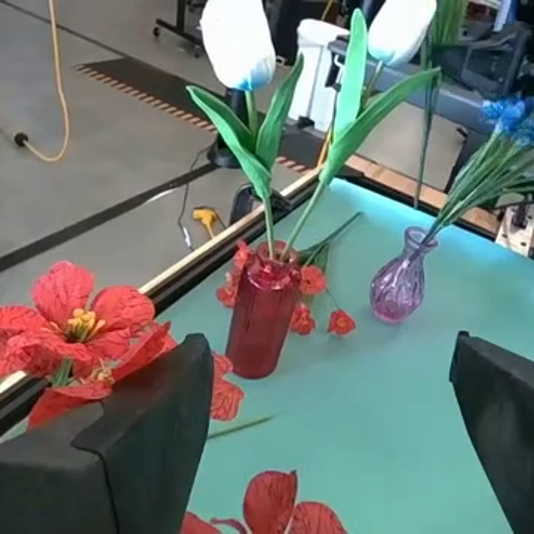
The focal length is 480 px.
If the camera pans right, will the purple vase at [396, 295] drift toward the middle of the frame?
yes
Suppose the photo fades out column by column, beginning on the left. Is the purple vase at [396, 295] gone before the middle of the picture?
no
